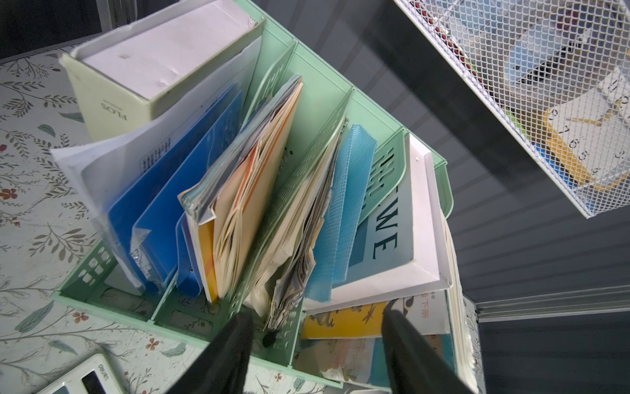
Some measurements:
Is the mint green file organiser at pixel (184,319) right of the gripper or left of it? Left
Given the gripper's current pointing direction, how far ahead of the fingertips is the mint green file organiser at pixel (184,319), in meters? 0.137 meters
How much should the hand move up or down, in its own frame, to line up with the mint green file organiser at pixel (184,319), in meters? Down: 0.191 meters
